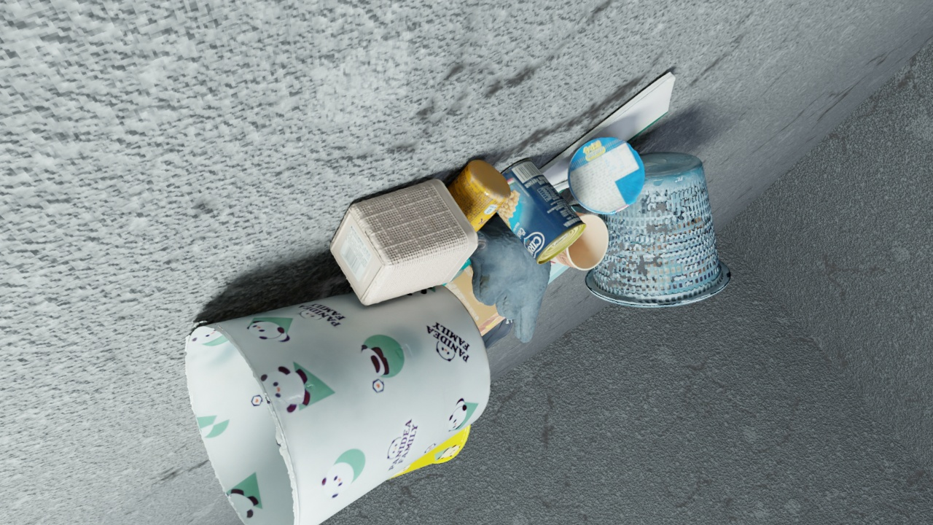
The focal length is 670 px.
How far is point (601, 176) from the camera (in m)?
0.855
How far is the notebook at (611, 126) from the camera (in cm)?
93.6
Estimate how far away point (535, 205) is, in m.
0.787
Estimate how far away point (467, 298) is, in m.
1.062
